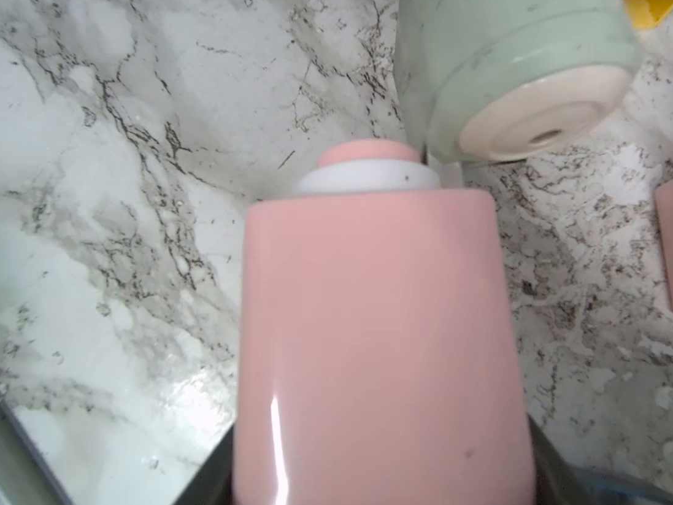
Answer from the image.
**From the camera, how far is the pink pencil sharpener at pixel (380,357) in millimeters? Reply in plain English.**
Along the camera's viewing axis, the pink pencil sharpener at pixel (380,357) is 73mm out.

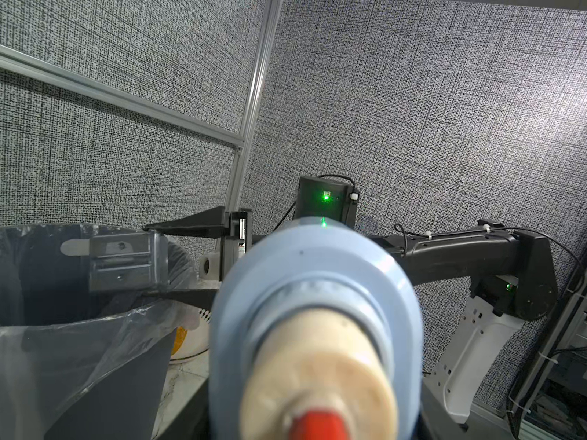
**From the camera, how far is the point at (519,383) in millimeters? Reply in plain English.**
Along the camera's viewing axis, the point at (519,383) is 573mm out.

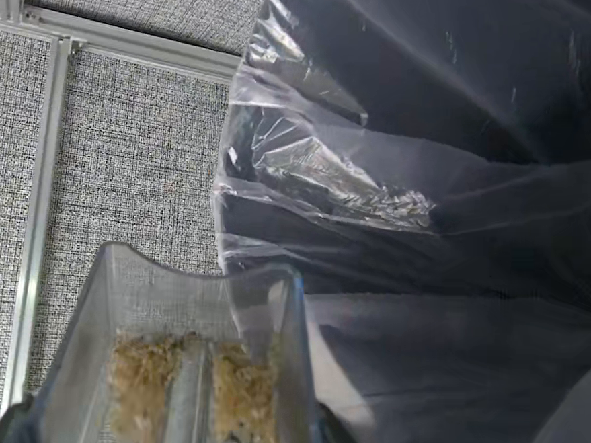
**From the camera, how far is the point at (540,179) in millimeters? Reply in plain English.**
Along the camera's viewing axis, the point at (540,179) is 290mm out.

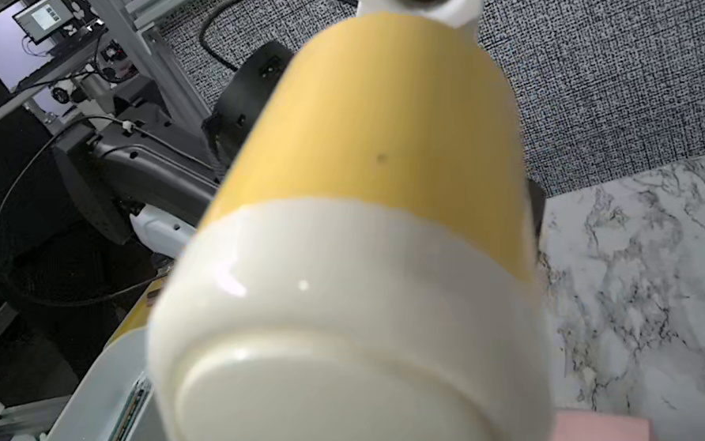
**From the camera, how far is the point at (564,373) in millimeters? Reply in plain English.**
Along the camera's viewing axis, the point at (564,373) is 468mm out.

